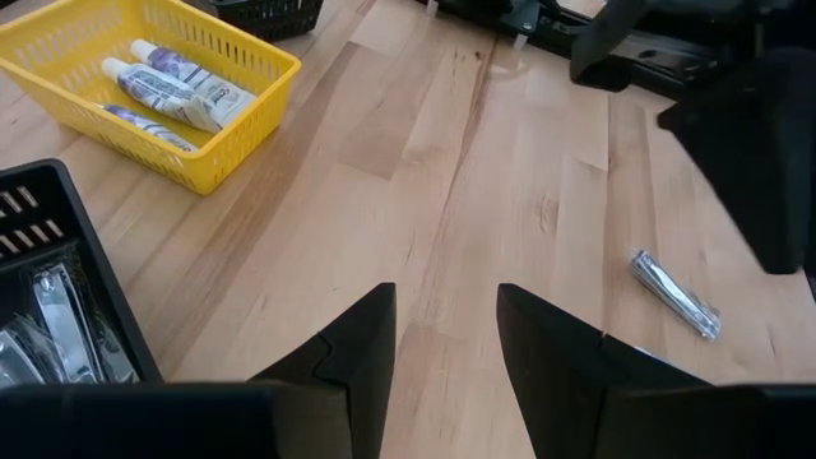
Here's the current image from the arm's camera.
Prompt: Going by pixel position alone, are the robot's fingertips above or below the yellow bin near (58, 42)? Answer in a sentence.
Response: In the picture, the robot's fingertips are below the yellow bin near (58, 42).

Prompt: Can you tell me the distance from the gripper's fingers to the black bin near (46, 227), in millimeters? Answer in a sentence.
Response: The Euclidean distance from the gripper fingertips to the black bin near (46, 227) is 243mm.

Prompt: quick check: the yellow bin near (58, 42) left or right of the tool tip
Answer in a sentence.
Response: The yellow bin near (58, 42) is positioned to the gripper's left.

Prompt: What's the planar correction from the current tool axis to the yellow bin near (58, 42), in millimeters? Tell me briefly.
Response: It's 243mm left and 81mm up.

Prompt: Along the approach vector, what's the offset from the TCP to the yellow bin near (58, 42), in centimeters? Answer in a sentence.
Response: Measured along the approach axis, the fingertips are short of the yellow bin near (58, 42) by 19.8cm.

